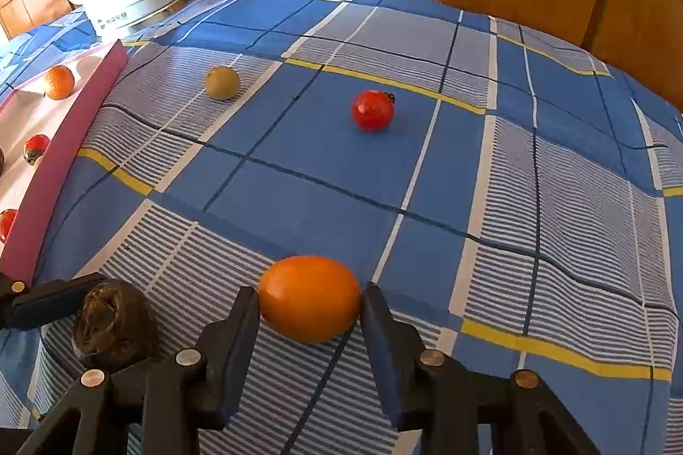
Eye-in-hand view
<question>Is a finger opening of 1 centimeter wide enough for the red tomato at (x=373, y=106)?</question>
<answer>no</answer>
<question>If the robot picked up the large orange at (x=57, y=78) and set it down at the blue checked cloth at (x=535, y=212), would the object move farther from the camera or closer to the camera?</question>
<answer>closer</answer>
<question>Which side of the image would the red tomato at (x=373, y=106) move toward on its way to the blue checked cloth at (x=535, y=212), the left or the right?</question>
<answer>right</answer>
